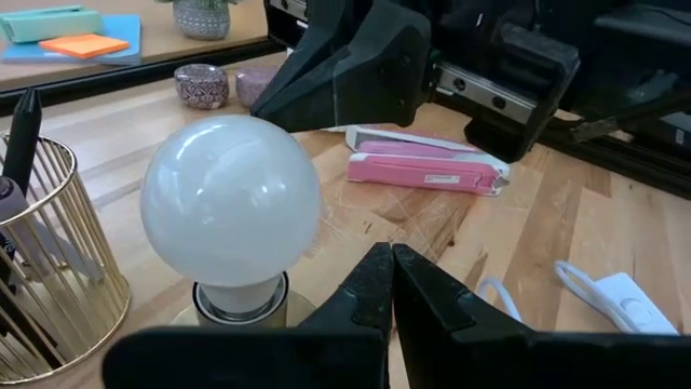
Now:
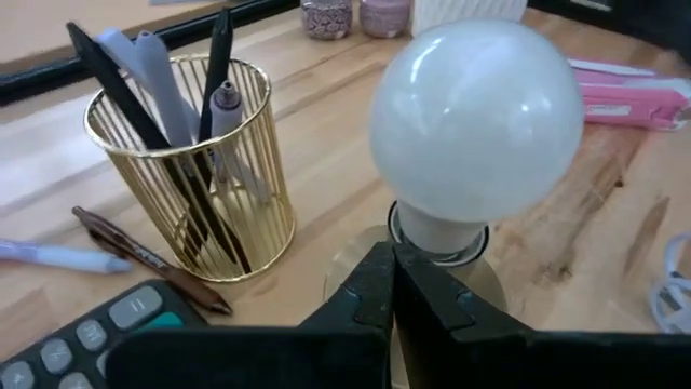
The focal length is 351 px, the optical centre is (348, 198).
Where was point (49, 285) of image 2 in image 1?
out of view
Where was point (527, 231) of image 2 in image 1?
hidden
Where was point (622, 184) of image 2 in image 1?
[453, 243]
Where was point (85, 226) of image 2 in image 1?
out of view
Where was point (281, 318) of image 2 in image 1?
out of view
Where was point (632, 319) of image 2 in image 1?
hidden
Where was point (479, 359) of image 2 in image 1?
on the gripper
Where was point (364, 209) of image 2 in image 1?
hidden
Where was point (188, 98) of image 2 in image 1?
out of view
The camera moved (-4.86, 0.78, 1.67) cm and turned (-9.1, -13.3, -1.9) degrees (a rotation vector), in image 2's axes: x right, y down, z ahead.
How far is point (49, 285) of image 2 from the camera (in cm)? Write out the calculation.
In image 1: out of view, so can't triangulate
Depth ≈ 20.3 cm
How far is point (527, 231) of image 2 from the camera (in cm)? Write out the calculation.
In image 1: hidden, so can't triangulate
Depth ≈ 23.4 cm
